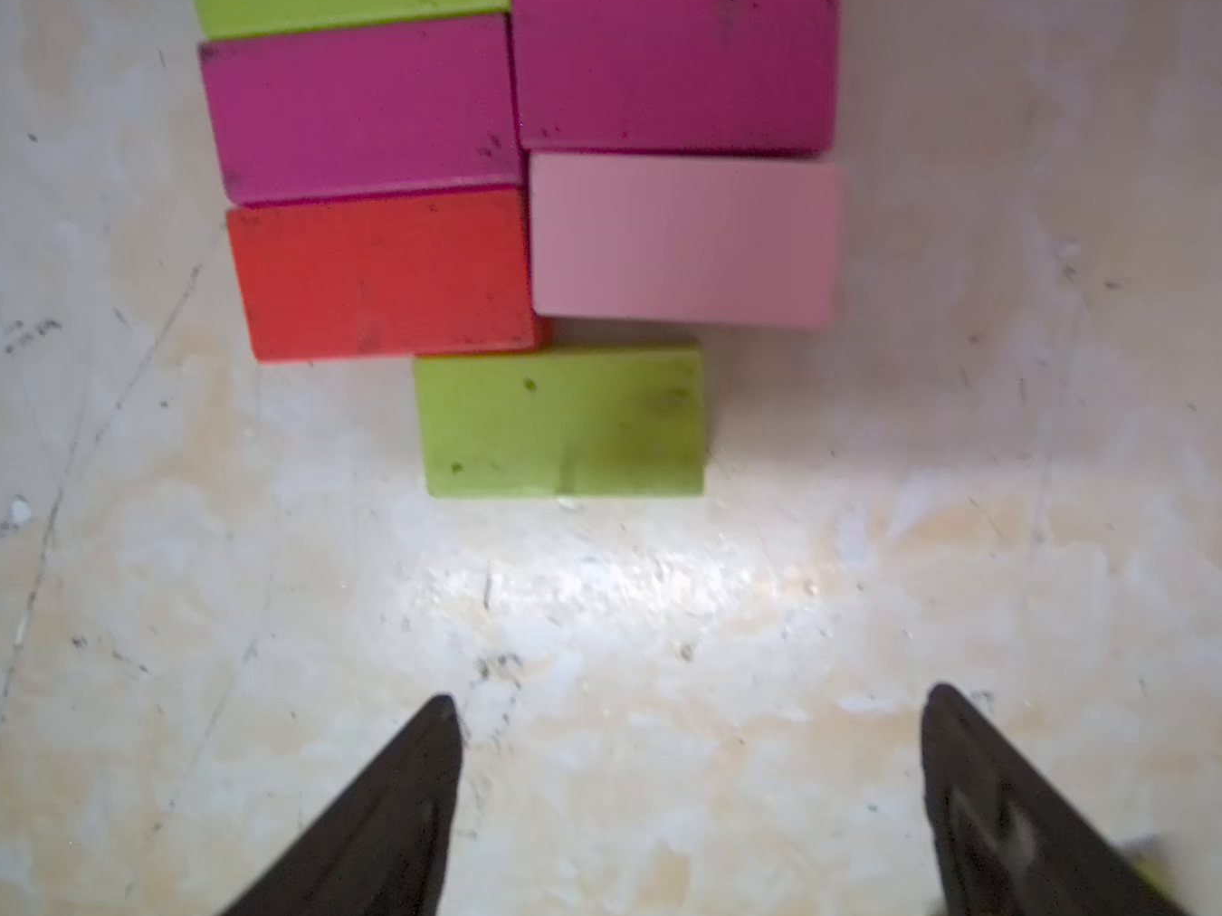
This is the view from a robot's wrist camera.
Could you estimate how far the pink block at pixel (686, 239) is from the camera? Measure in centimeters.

I'd say 12.3 cm.

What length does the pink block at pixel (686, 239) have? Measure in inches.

Approximately 2.4 in.

